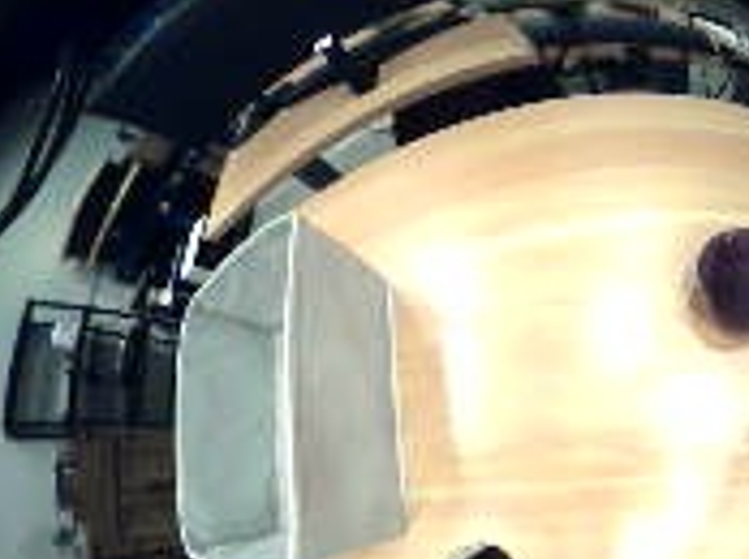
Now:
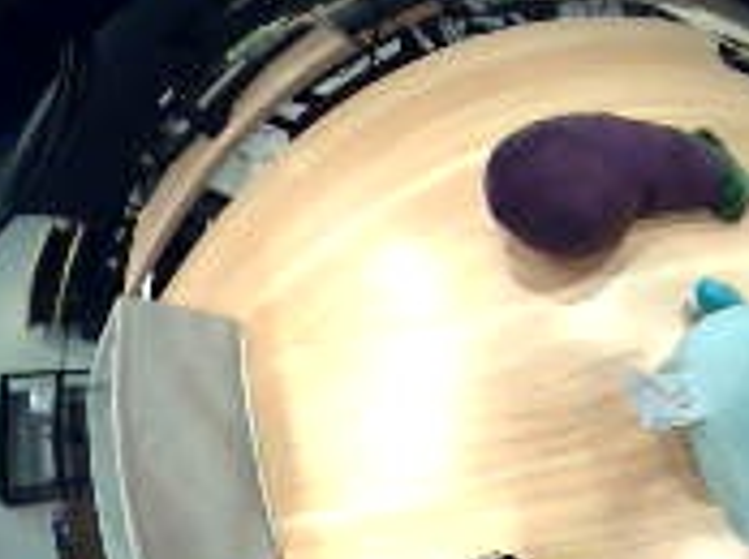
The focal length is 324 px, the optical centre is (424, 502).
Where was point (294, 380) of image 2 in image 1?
[463, 357]
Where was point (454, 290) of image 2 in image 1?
[646, 324]
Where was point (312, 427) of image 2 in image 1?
[479, 406]
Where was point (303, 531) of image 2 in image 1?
[440, 503]
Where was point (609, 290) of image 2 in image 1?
out of view
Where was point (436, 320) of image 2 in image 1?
[629, 344]
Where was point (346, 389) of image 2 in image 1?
[529, 378]
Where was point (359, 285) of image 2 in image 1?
[553, 290]
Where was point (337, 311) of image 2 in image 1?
[526, 306]
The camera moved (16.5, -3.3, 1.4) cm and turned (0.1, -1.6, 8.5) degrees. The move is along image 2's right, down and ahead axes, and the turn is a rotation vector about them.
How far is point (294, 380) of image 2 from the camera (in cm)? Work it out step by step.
Same point in image 1: (463, 357)
Lens distortion: too large to triangulate
Depth by eye ~ 31.6 cm
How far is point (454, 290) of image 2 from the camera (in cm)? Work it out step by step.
Same point in image 1: (646, 324)
Lens distortion: too large to triangulate
Depth by eye ~ 22.0 cm
